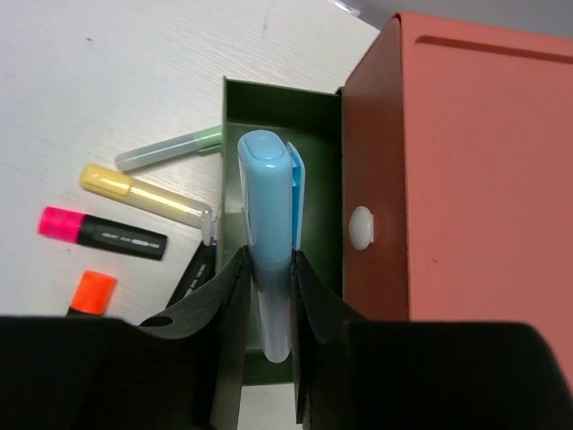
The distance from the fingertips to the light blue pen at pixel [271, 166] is 55 mm.
